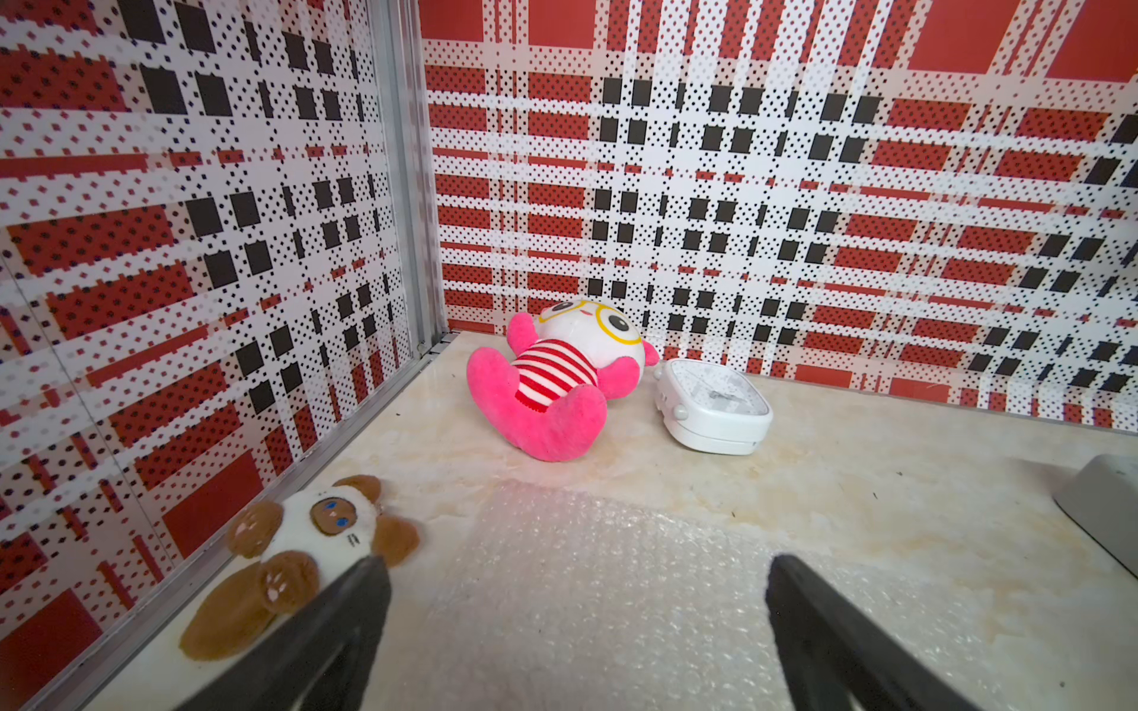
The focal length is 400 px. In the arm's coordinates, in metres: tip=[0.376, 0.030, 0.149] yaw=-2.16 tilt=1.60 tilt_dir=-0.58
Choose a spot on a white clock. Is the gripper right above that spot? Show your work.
White clock: pixel (715, 400)
Going straight down, the gripper lands: below the picture
Error right in the picture ≈ 0.126 m
Error up in the picture ≈ 0.233 m
Picture right, in the arm's axes = (cos(yaw), sin(yaw)) = (cos(-2.16), sin(-2.16)) = (-0.556, -0.831)
Picture up, in the arm's axes = (-sin(yaw), cos(yaw)) = (0.831, -0.556)
Move = error right × picture right + error up × picture up = 0.126 × (-0.556, -0.831) + 0.233 × (0.831, -0.556) = (0.124, -0.234) m
New position = tip + move = (0.376, 0.030) + (0.124, -0.234) = (0.500, -0.204) m
Distance to move = √(0.124² + (-0.234)²) = 0.265 m
Lined up (within 0.02 m)? 0.265 ≥ 0.02, so no
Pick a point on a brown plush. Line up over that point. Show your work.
Brown plush: pixel (296, 555)
Going straight down, the gripper lands: below the picture
Error right in the picture ≈ -0.145 m
Error up in the picture ≈ 0.085 m
Picture right, in the arm's axes = (cos(yaw), sin(yaw)) = (cos(-2.16), sin(-2.16)) = (-0.556, -0.831)
Picture up, in the arm's axes = (-sin(yaw), cos(yaw)) = (0.831, -0.556)
Move = error right × picture right + error up × picture up = -0.145 × (-0.556, -0.831) + 0.085 × (0.831, -0.556) = (0.151, 0.073) m
New position = tip + move = (0.376, 0.030) + (0.151, 0.073) = (0.527, 0.103) m
Distance to move = √(0.151² + 0.073²) = 0.168 m
Lined up to begin with (within 0.02 m)? 0.168 ≥ 0.02, so no
